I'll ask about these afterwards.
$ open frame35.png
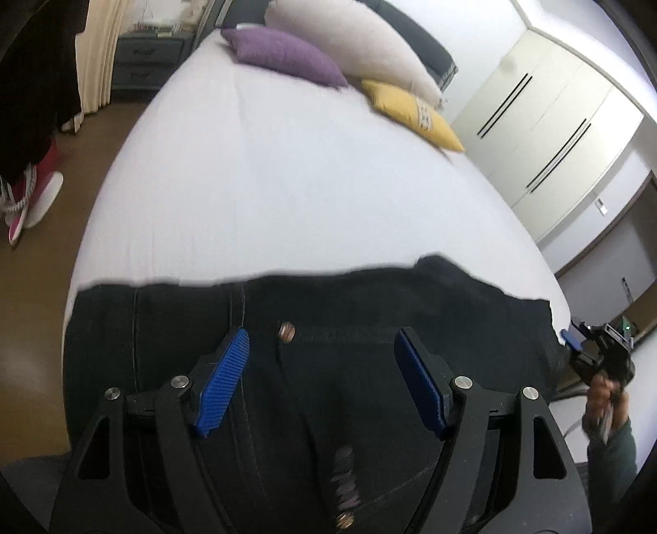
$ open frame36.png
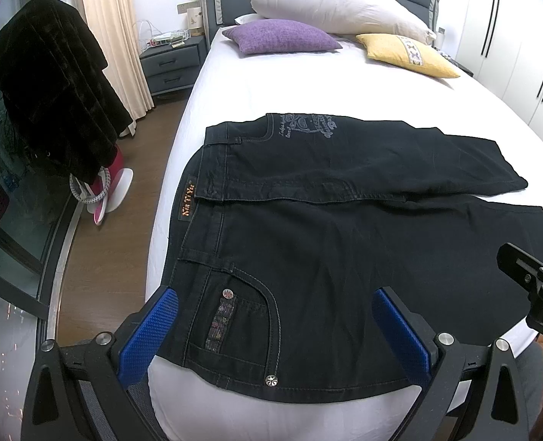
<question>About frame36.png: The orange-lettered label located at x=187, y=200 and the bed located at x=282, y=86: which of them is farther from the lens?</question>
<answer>The bed.</answer>
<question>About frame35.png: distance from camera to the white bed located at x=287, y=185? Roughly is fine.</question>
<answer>Approximately 27 centimeters.</answer>
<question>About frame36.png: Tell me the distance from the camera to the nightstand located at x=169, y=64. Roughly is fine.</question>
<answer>Approximately 128 centimeters.</answer>
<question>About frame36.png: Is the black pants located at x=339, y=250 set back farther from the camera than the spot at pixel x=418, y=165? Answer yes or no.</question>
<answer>No.</answer>
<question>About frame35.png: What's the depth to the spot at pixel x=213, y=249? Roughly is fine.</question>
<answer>Approximately 18 centimeters.</answer>
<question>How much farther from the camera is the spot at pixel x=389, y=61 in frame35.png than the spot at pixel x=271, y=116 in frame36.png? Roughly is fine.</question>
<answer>47 centimeters.</answer>
